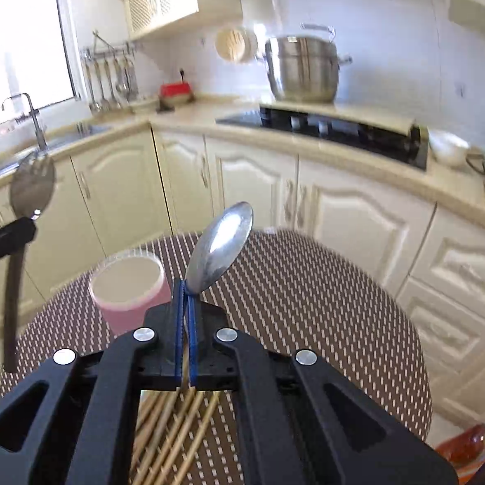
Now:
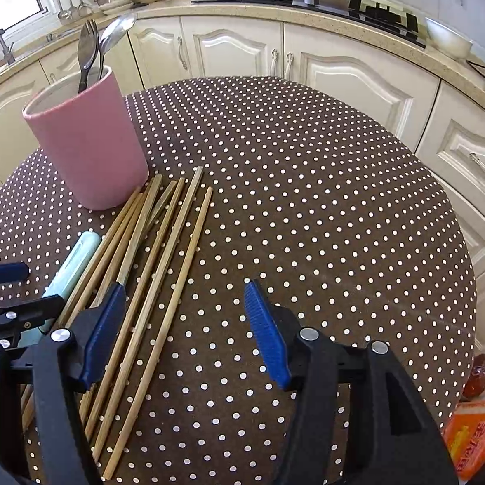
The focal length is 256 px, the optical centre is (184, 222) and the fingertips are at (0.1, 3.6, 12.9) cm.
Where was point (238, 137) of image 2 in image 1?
[249, 303]
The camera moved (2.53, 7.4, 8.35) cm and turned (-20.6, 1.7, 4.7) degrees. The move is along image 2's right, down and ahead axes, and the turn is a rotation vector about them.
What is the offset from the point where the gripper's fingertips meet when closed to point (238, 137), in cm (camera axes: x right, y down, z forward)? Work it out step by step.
Match in image 1: (249, 303)
Lens distortion: too large to triangulate
Depth ≈ 25.4 cm
Right of the camera ≈ 5.6 cm
Down from the camera ≈ -9.0 cm
From the fingertips = (right, down, depth) - fingertips = (5.6, -9.0, 25.4) - (0.1, 3.6, 12.9) = (5.5, -12.6, 12.5) cm
Would the fingertips close on that exact spot? no
